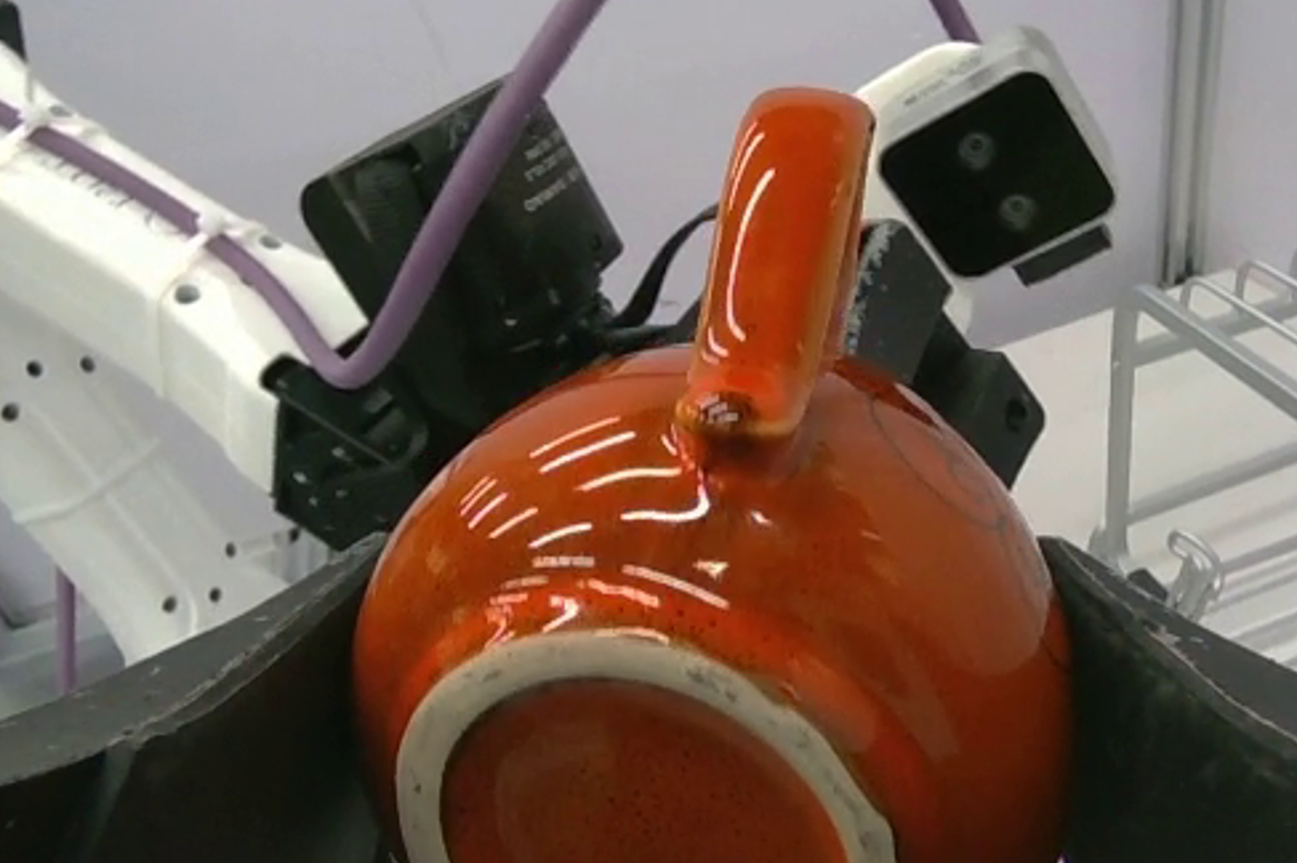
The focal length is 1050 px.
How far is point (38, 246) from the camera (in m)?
0.315
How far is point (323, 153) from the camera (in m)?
0.689
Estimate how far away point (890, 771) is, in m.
0.089
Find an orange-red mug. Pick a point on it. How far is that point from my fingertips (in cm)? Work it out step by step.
Where the fingertips would meet: at (724, 563), depth ≈ 14.9 cm
Orange-red mug: at (712, 691), depth ≈ 8.7 cm
Ahead = object depth − fingertip depth = 8.7 − 14.9 = -6.2 cm
Right of the fingertips ≈ 0.1 cm
Down from the fingertips ≈ 0.2 cm
Total distance = √(ahead² + right² + down²) = √((-6.2)² + 0.1² + 0.2²) = 6.2 cm
